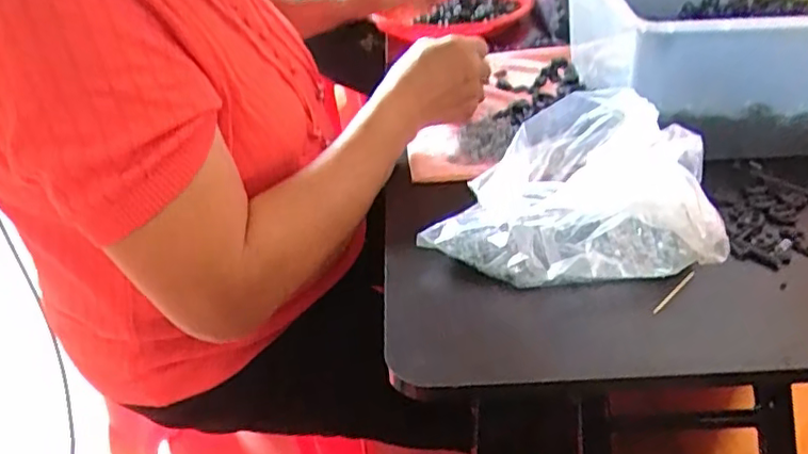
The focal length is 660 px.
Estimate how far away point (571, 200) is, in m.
0.472
